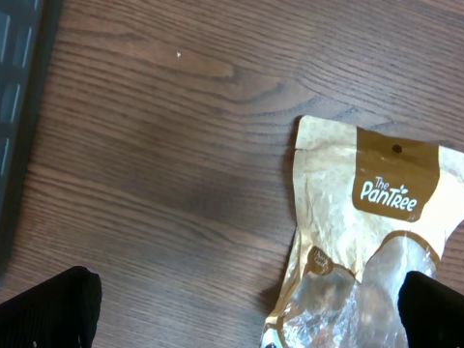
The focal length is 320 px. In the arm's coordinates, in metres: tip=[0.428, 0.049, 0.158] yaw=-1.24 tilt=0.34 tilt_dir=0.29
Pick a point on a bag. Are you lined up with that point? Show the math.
Bag: pixel (390, 241)
Where the gripper would land: (242, 192)
Gap right in the image ~ 0.112 m
Gap up in the image ~ -0.032 m
Image right, in the arm's axes = (cos(yaw), sin(yaw)) = (cos(-1.24), sin(-1.24)) = (0.325, -0.946)
Image up, in the arm's axes = (-sin(yaw), cos(yaw)) = (0.946, 0.325)
Move = gap right * image right + gap up * image up = 0.112 * (0.325, -0.946) + (-0.032) * (0.946, 0.325) = (0.006, -0.116) m
Goal = tip + move = (0.428, 0.049) + (0.006, -0.116) = (0.434, -0.067) m
Distance to move = sqrt(0.006**2 + (-0.116)**2) = 0.116 m
Lined up (within 0.02 m)? 0.116 >= 0.02, so no
